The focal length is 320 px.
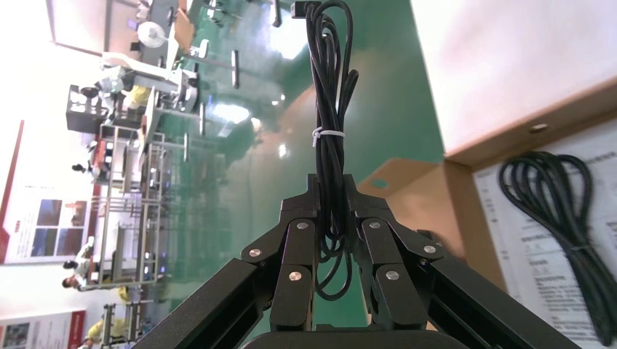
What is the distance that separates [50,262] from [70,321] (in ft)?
2.347

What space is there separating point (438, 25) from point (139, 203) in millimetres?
4119

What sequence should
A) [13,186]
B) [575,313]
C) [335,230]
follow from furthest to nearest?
[13,186]
[575,313]
[335,230]

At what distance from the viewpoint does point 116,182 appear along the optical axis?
380.2 centimetres

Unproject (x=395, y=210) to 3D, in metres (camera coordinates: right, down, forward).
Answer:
(0.116, 0.043, 0.427)

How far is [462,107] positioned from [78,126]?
187.17 inches

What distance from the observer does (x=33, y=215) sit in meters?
3.616

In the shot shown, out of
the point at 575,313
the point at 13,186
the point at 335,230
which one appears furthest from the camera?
the point at 13,186

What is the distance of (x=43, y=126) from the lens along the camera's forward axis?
3.828 meters

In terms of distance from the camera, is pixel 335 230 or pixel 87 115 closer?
pixel 335 230

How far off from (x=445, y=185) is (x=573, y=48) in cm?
18.1

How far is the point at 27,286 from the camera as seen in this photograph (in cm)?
346.6

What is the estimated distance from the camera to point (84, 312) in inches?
142.99

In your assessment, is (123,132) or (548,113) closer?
(548,113)

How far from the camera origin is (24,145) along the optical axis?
3.709m

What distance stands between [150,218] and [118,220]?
342 millimetres

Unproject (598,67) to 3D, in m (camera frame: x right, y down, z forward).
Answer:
(0.270, -0.103, 0.294)

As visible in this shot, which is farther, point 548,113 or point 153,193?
point 153,193

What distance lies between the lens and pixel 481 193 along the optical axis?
1.209 ft

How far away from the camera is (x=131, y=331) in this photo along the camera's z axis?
3545mm

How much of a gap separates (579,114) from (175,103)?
3.339 meters

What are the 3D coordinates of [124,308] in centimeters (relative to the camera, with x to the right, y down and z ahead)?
(-222.0, 156.3, 376.0)

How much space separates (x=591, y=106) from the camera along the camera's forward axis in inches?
10.52
